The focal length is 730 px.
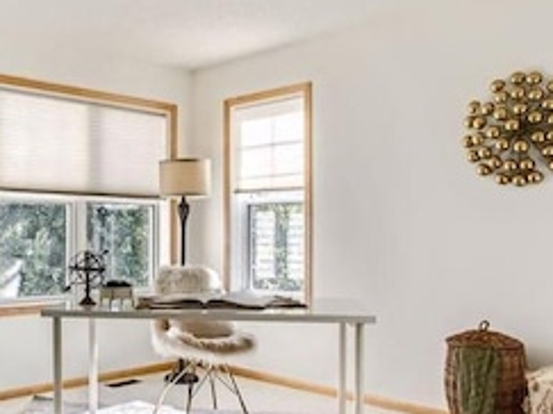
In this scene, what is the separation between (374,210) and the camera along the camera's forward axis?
4.58 m

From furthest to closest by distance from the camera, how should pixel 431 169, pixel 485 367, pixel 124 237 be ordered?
1. pixel 124 237
2. pixel 431 169
3. pixel 485 367

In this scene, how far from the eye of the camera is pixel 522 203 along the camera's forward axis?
3.98 m

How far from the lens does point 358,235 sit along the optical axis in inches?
183

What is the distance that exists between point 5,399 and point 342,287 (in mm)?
2241

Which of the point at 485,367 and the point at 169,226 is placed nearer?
the point at 485,367

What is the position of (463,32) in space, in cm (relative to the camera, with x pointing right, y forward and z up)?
(99, 424, 94)

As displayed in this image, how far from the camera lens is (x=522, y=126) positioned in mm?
3936

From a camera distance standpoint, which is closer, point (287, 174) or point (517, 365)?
point (517, 365)

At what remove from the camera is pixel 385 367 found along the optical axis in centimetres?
448

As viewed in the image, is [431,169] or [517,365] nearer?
[517,365]

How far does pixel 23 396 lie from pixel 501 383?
2.78 m

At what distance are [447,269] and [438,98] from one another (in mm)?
962

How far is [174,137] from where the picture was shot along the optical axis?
5.52 metres

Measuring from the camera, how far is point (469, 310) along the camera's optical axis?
4154mm

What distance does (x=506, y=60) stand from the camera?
4.07 meters

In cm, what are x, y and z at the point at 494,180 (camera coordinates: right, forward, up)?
(112, 407, 13)

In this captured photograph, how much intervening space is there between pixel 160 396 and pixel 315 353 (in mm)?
1079

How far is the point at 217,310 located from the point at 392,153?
1851 millimetres

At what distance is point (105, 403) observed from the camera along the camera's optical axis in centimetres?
428

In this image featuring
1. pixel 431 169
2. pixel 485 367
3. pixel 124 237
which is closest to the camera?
pixel 485 367

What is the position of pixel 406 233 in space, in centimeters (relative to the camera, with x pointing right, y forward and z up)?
(73, 443, -16)

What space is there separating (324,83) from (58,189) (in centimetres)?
190
